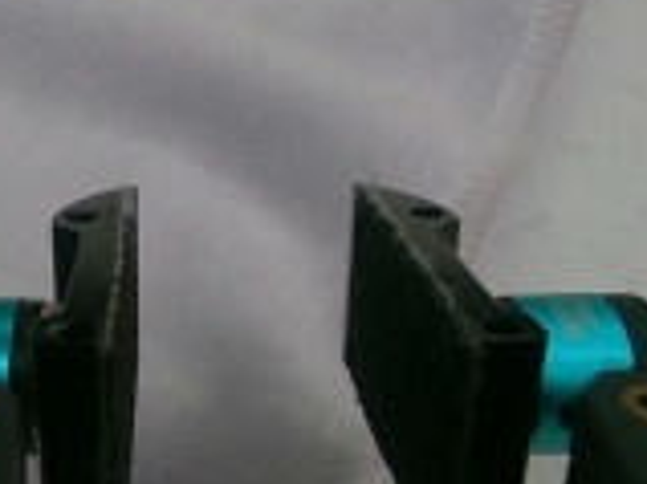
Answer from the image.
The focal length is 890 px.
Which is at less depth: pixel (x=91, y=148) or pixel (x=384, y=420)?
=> pixel (x=384, y=420)
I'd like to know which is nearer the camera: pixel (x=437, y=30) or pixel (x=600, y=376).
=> pixel (x=600, y=376)
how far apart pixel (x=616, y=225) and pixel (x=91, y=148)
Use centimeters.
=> 9.8 cm
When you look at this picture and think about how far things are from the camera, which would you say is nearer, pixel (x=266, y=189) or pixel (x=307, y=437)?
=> pixel (x=307, y=437)
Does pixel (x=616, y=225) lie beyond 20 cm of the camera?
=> no
